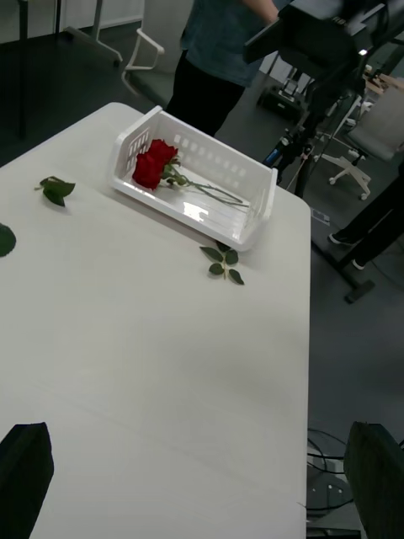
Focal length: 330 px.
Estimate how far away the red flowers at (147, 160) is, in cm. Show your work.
Actual size: about 6.6 cm
Opposite edges: (138, 155), (163, 170)
Size in pixels = sqrt((163 - 138)^2 + (170 - 155)^2) = 29 px
Distance from the camera = focal length * actual size / size in pixels = 330 * 6.6 / 29 = 75.1 cm
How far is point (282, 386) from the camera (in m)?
0.590
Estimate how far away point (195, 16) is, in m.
1.222
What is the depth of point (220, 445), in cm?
48.1
